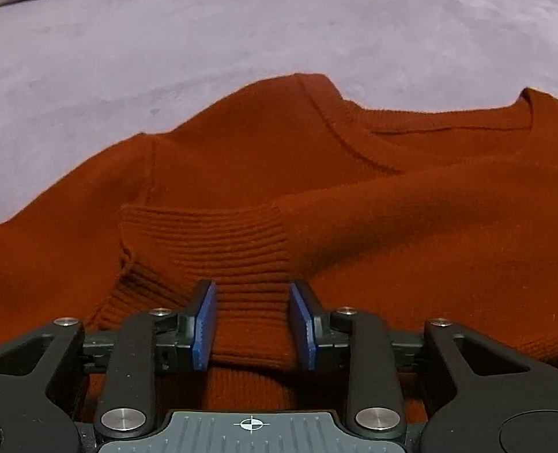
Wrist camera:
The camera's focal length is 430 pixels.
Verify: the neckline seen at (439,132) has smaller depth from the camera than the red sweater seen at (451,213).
No.
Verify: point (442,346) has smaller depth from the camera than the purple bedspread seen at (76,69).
Yes.
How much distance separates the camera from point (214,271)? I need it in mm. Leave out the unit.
152
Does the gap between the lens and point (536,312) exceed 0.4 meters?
No.
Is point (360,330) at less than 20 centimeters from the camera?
Yes.
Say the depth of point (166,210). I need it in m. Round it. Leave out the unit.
0.18
